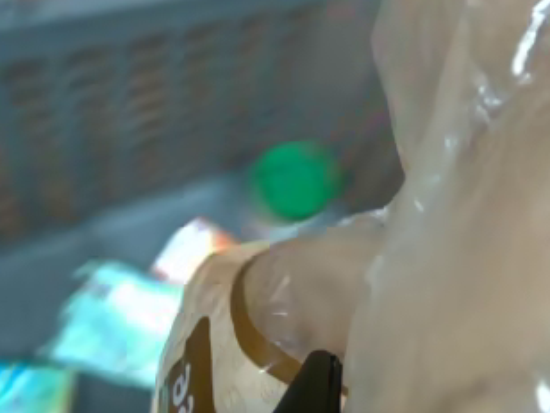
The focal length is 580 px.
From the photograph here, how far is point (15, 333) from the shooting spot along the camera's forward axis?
47.6 centimetres

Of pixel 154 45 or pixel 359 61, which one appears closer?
pixel 154 45

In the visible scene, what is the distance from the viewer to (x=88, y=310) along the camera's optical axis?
1.561 feet

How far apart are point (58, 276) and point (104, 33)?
23.2cm

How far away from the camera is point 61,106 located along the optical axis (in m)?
0.379

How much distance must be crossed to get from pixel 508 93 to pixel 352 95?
1.338 ft

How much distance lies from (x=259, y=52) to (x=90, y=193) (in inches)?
6.98

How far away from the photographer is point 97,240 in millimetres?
515

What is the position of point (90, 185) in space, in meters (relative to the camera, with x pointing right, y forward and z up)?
(-0.140, 0.471, 0.017)

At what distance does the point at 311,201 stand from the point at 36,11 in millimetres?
249

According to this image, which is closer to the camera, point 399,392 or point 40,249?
point 399,392

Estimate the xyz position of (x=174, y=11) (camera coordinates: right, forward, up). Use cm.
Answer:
(-5.9, 35.2, 11.6)

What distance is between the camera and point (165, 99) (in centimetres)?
41.9

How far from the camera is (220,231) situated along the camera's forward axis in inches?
21.26

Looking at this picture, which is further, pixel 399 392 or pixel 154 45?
pixel 154 45

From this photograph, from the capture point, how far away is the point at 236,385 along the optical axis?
0.396 ft

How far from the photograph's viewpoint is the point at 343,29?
424mm

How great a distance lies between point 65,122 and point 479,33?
1.148 ft

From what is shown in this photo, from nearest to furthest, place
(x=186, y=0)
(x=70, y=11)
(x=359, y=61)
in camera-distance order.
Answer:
1. (x=70, y=11)
2. (x=186, y=0)
3. (x=359, y=61)

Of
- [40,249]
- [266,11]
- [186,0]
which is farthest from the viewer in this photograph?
[40,249]

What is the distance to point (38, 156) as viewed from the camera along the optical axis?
0.413 m

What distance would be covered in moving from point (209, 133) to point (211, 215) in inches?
3.58

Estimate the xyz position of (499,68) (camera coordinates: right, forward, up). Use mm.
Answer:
(35, 85, 21)
